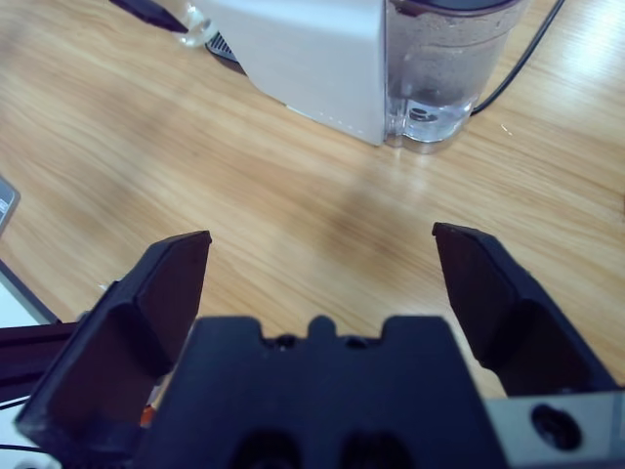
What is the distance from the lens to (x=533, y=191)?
0.908 ft

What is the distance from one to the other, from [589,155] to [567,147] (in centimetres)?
2.1

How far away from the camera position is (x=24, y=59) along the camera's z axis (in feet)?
1.564

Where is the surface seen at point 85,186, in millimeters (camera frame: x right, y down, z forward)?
(-326, -86, 398)

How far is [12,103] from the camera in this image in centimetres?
46.5

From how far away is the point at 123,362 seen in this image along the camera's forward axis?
75mm

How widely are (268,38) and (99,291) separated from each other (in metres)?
0.354

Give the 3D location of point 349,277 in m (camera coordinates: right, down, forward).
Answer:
(0.030, 0.030, 0.301)

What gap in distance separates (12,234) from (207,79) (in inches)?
14.69

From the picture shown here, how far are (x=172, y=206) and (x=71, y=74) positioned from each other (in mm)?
309

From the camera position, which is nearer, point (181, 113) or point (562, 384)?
point (562, 384)

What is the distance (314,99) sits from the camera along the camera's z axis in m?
0.291

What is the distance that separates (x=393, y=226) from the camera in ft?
0.985

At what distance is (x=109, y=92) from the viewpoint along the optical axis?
41.3 cm

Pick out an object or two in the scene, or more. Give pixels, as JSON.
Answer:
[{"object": "transparent water tank", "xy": [445, 69]}]

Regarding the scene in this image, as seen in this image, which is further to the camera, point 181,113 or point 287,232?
point 181,113

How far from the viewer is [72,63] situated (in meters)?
0.443

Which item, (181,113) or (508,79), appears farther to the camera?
(181,113)
